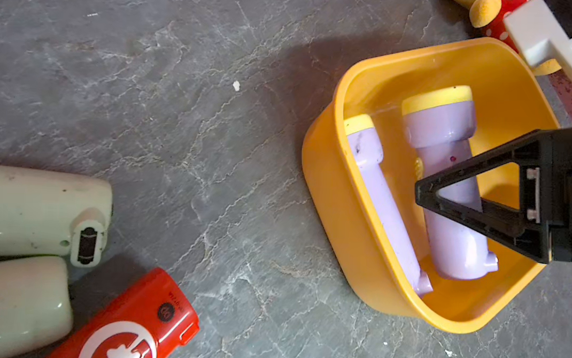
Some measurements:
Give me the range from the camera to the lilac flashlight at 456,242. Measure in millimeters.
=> 244 mm
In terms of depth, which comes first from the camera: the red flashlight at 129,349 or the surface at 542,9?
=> The red flashlight at 129,349
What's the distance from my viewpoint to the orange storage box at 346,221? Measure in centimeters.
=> 22.1 cm
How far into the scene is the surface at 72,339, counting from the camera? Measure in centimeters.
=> 14.9 cm
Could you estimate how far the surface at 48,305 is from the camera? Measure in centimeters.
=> 14.2 cm
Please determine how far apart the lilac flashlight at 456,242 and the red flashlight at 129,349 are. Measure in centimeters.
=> 20.5 cm
